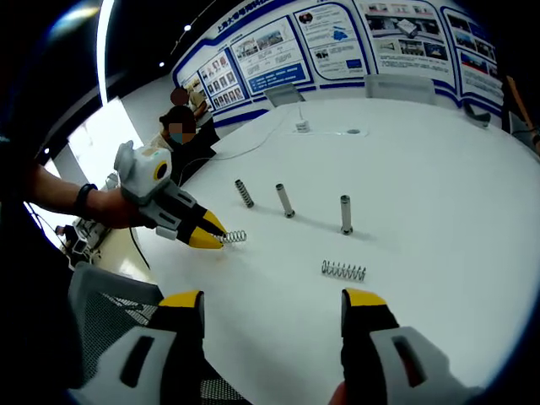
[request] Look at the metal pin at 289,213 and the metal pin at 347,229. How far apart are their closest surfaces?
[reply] approximately 3.2 in
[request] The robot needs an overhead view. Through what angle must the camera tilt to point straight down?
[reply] approximately 54 deg
